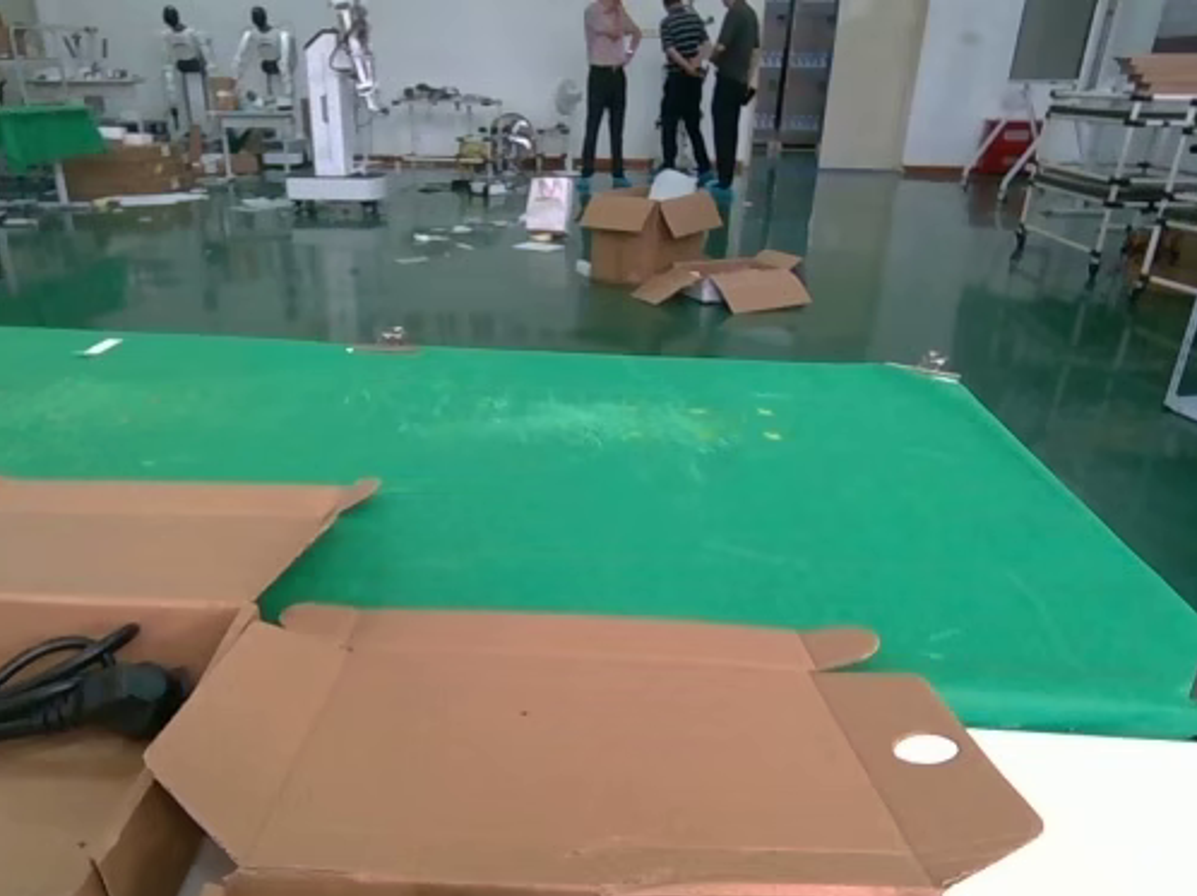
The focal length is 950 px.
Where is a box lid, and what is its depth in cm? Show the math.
Position in the image: (611, 755)
Opposite edges: (165, 734), (996, 771)
Size in the image = √((996 - 165)² + (771 - 734)²) = 832 px
Real size ≈ 31.2 cm
Depth = focal length · real size / size in the image = 950 · 31.2 / 832 = 35.6 cm
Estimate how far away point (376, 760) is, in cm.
36.9
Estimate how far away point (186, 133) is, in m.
6.46
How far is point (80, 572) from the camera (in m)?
0.49
